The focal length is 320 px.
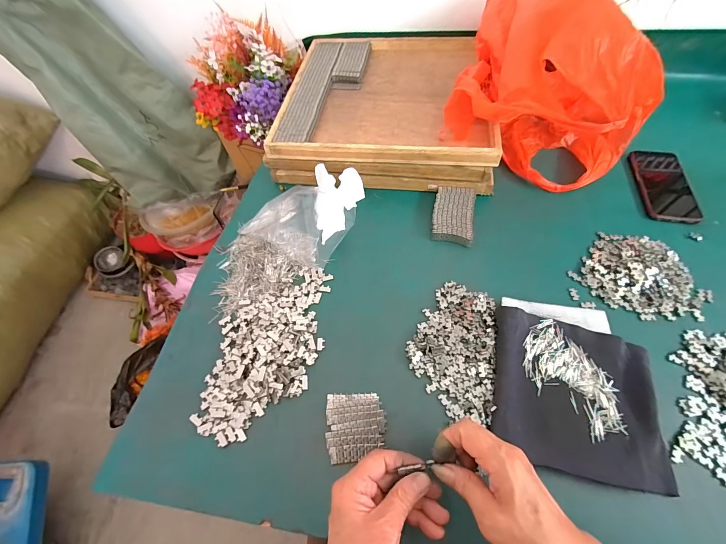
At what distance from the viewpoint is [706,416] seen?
0.36 meters

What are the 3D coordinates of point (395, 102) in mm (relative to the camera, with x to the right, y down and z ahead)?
(64, -333, 622)

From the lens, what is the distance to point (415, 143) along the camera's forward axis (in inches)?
21.55

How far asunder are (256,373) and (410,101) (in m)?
0.56

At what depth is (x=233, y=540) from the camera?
88.7cm

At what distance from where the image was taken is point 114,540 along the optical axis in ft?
2.85

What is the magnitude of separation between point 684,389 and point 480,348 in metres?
0.24

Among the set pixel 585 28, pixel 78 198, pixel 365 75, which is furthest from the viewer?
pixel 78 198

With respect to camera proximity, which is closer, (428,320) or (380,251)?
(428,320)

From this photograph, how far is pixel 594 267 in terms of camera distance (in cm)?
47.0

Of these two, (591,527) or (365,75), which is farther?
(365,75)

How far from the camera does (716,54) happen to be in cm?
66.9

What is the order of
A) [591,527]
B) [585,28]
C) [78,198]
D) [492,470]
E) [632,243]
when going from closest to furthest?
[492,470]
[591,527]
[585,28]
[632,243]
[78,198]

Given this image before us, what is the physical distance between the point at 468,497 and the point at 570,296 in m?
0.32

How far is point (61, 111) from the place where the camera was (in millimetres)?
754

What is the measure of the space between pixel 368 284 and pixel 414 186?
0.21m

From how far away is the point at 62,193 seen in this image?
45.98 inches

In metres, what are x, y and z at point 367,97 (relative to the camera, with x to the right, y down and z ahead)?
(0.010, -0.349, 0.635)

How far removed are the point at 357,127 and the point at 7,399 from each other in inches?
56.49

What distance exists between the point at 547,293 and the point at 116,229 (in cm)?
138.3

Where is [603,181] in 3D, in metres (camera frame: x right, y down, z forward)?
(0.425, -0.160, 0.563)

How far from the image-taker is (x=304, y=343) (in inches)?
16.88

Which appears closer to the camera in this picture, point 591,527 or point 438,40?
point 591,527
